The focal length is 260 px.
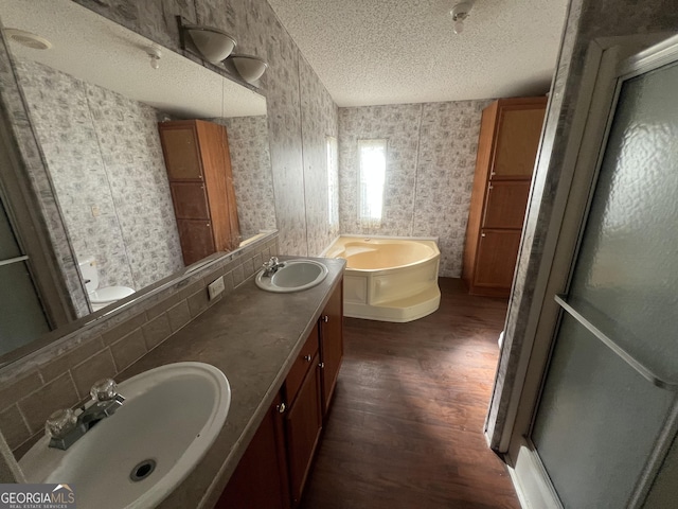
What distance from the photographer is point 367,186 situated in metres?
3.80

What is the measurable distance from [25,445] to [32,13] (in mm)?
991

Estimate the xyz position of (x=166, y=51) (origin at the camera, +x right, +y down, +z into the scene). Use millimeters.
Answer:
(-632, -744, 955)

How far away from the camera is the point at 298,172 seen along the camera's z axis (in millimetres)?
2184

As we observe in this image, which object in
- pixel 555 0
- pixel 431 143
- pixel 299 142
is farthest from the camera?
pixel 431 143

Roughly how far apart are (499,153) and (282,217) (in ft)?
8.10

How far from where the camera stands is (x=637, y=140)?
831 millimetres

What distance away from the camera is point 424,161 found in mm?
3510

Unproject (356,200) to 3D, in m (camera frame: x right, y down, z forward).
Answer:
(0.26, -0.80, 3.89)

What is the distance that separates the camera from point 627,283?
83cm

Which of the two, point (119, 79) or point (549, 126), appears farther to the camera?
point (549, 126)

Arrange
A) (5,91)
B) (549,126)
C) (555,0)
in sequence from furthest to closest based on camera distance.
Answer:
(555,0)
(549,126)
(5,91)

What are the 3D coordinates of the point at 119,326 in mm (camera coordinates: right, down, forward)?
(-668, 217, 791)

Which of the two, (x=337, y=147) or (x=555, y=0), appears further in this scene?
(x=337, y=147)

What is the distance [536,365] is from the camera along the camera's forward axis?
125 centimetres

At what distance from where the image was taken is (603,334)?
86 centimetres

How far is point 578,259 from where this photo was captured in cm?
105

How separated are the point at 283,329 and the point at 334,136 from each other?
3.00 m

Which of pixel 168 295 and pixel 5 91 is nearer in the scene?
pixel 5 91

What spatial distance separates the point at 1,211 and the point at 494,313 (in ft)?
11.3

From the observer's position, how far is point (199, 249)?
1179mm

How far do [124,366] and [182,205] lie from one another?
0.64 meters

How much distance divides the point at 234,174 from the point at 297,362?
104cm
